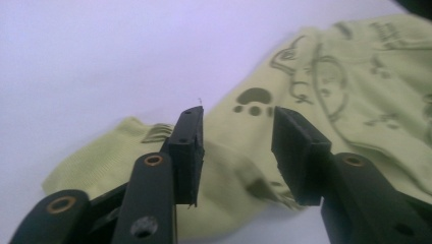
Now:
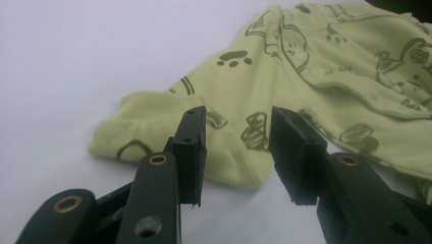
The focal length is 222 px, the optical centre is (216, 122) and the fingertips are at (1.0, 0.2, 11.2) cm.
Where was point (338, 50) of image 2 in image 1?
[384, 88]
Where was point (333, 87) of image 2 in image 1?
[373, 147]
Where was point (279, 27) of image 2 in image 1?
[313, 59]
